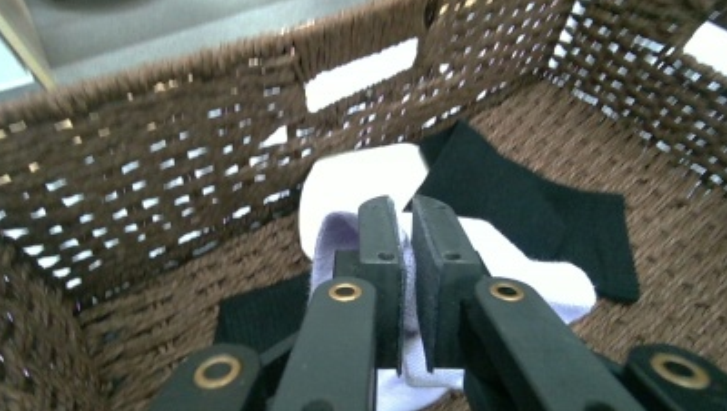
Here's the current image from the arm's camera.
Between the point at (186, 162) and the point at (660, 106), the one that comes first in depth is the point at (186, 162).
Ranking the black cloth at (529, 208) and the point at (369, 271) by depth, the farther comes out as the black cloth at (529, 208).
In this photo, of the point at (386, 350) and the point at (180, 244), the more distant one is the point at (180, 244).
